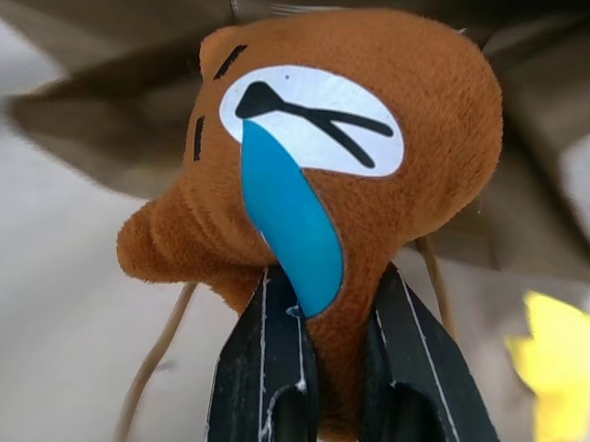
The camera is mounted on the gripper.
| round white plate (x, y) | Not in frame. |
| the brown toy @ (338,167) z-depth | 7 cm. |
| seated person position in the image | Not found. |
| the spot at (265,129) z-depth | 8 cm. |
